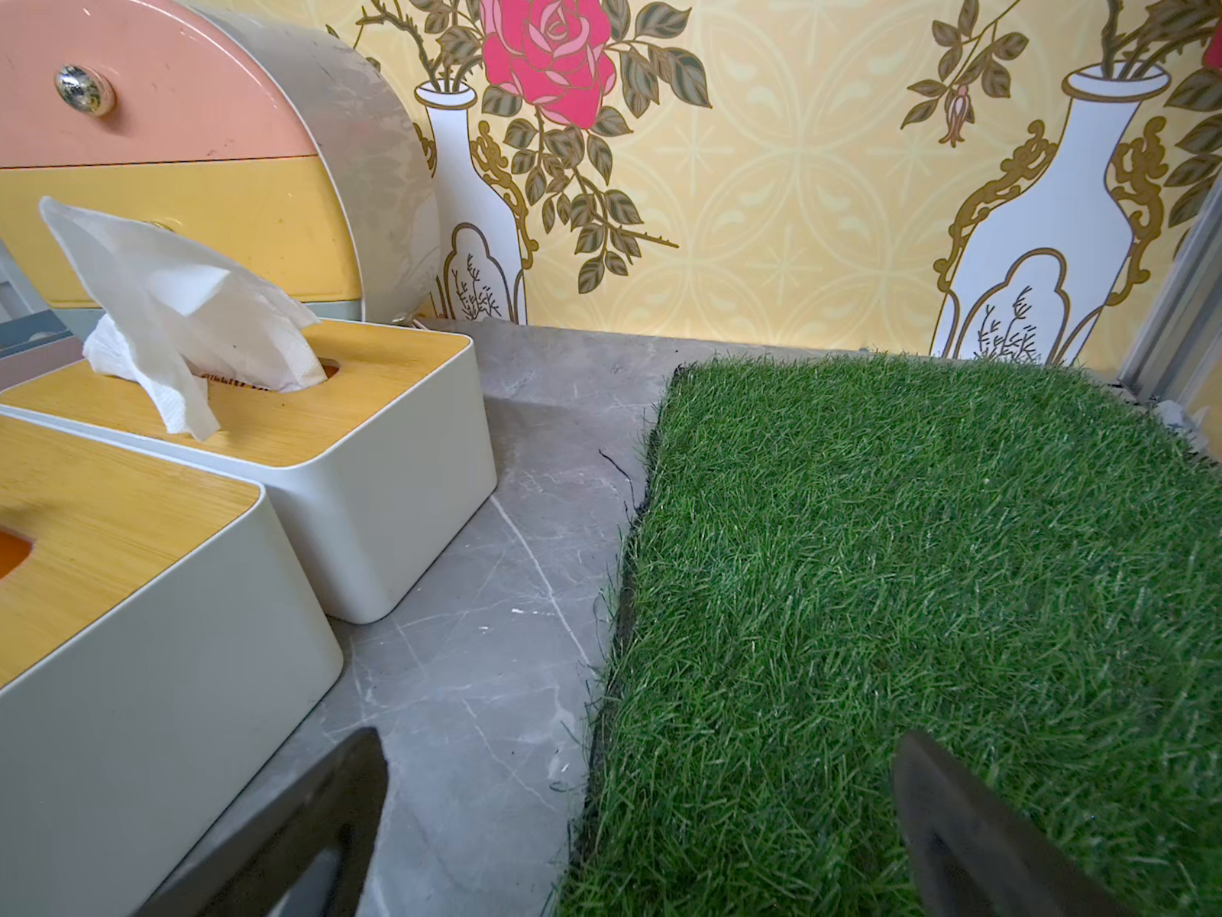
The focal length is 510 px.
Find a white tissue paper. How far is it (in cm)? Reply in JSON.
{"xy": [198, 316], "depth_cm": 21.5}
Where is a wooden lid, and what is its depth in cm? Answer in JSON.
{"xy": [112, 510], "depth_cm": 18.9}
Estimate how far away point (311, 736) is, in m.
0.214
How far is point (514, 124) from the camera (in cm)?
48.8
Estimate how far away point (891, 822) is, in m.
0.175
